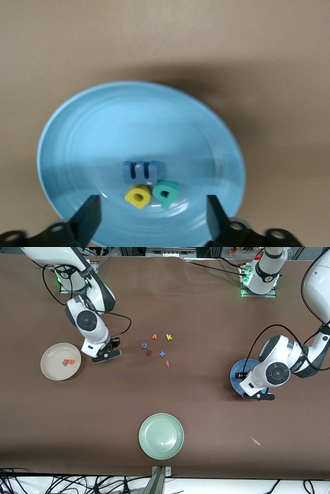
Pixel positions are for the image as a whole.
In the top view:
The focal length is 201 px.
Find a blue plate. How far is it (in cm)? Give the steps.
Pixel: (129, 118)
Opposite edges: (37, 164), (244, 164)
Size in pixels = 244 - 37 = 207 px
Real size ≈ 19.3 cm
Depth = focal length * real size / size in pixels = 201 * 19.3 / 207 = 18.7 cm
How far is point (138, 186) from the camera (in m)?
0.214
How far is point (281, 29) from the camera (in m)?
0.162
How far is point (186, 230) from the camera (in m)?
0.221
